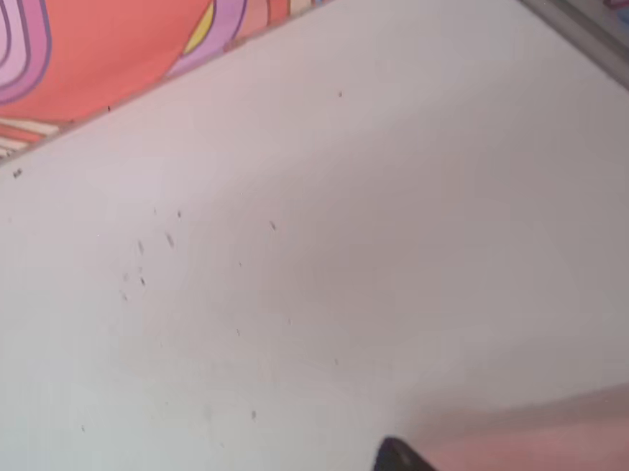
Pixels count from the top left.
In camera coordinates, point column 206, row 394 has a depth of 28.6 cm.
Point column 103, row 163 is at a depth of 39.2 cm.
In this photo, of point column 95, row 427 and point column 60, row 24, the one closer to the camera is point column 95, row 427.
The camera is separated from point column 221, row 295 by 31.5 cm.
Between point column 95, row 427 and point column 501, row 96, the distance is 31.9 cm.
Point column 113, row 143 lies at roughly 40.1 cm from the camera.
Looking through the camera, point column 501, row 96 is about 35.5 cm away.
